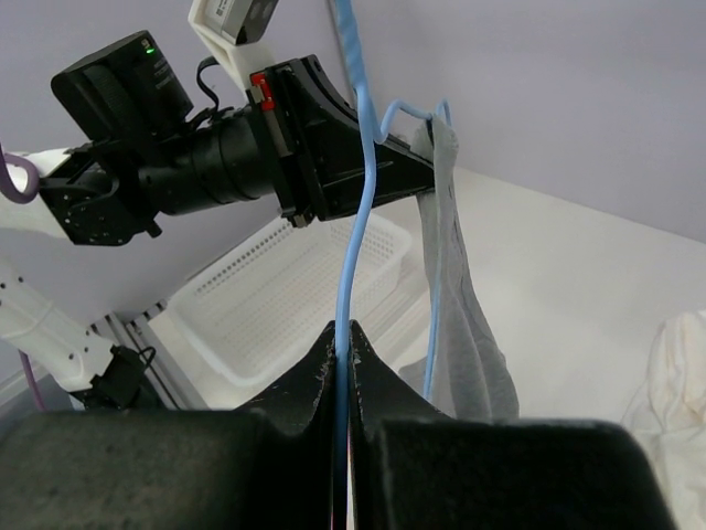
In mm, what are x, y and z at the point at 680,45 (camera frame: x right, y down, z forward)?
(410, -279, 536)

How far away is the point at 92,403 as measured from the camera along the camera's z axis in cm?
55.5

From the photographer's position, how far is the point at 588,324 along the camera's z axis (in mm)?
610

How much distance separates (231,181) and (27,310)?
35.6 cm

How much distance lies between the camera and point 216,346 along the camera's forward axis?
717 mm

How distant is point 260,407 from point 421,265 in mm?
707

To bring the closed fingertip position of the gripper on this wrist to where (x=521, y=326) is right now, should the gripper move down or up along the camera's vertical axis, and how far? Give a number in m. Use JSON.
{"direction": "down", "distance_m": 0.064}

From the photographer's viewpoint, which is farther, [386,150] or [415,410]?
[386,150]

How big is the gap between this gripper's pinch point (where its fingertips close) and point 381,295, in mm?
556

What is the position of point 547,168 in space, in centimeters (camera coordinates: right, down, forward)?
(35.9, -18.5, 79.2)

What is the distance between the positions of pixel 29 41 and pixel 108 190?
0.504 metres

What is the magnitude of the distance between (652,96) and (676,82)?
33 mm

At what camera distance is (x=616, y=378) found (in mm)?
545

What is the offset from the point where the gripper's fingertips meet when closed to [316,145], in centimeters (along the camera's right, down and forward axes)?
(-1.9, -9.7, 12.0)

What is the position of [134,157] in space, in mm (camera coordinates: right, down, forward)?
(-151, -77, 295)

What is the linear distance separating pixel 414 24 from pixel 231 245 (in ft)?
1.951

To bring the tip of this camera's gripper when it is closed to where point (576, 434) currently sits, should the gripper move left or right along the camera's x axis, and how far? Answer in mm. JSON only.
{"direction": "right", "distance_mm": 21}

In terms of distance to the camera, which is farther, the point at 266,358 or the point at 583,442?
the point at 266,358

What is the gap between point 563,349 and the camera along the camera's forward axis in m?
0.591

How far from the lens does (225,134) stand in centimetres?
27.9

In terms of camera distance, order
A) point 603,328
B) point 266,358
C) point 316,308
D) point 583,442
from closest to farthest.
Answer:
point 583,442, point 603,328, point 266,358, point 316,308

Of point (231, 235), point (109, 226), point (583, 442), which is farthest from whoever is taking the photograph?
point (231, 235)

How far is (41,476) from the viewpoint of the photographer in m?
0.031

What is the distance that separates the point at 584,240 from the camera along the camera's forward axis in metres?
0.724

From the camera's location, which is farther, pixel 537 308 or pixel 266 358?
pixel 266 358

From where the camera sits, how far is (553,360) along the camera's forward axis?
582mm

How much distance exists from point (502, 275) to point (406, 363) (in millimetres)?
224
